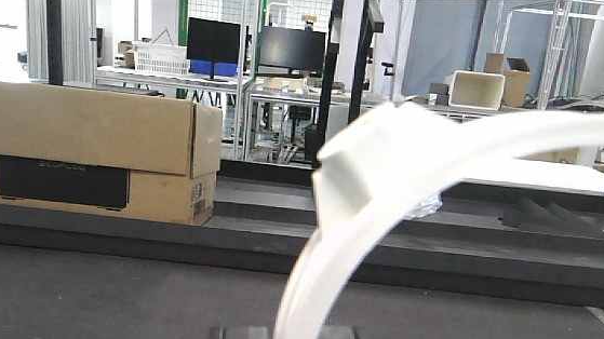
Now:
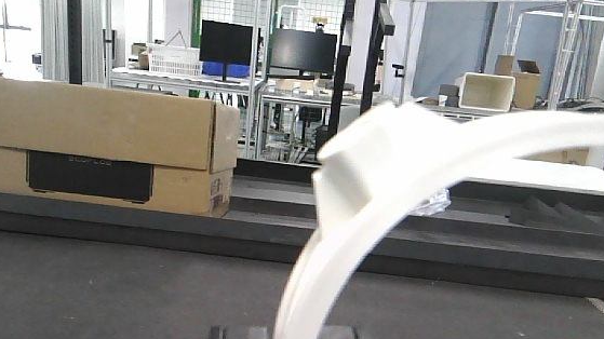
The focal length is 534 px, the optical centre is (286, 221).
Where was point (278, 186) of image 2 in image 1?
[265, 188]
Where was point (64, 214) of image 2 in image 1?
[34, 222]
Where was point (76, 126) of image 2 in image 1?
[46, 129]
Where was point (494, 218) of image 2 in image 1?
[487, 221]
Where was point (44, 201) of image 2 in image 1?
[12, 209]
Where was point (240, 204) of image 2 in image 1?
[224, 209]
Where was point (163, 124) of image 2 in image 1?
[140, 127]
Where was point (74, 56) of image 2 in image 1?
[52, 55]
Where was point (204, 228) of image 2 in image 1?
[185, 236]
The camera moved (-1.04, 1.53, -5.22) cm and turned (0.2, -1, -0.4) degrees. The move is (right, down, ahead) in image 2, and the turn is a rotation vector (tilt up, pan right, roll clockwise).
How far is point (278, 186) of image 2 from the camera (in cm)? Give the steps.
Match in image 1: (265, 188)
Lens distortion: small
Corrected for the turn = (265, 188) rotated by (-0.2, 1, 0.4) degrees = (275, 190)
Disparity in y = 190 - 186 = 4 px, too small to triangulate
Estimated depth ≈ 177.3 cm
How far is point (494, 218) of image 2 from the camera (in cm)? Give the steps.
Match in image 1: (487, 221)
Lens distortion: small
Corrected for the turn = (487, 221) rotated by (-0.2, 1, 0.4) degrees = (498, 224)
Disparity in y = 224 - 218 = 6 px, too small to triangulate
Estimated depth ≈ 168.1 cm
